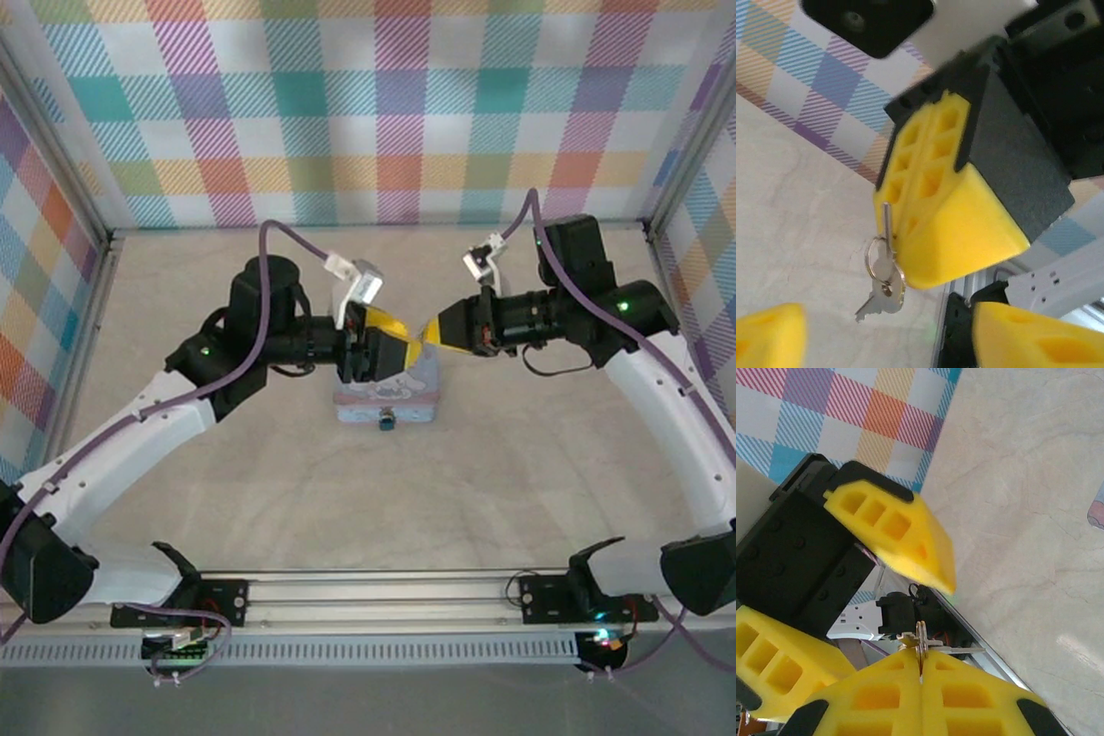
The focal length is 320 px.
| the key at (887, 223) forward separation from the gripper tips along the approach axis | 2.1 centimeters |
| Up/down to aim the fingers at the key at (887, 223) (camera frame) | up |
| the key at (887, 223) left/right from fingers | left 0.1 centimeters |
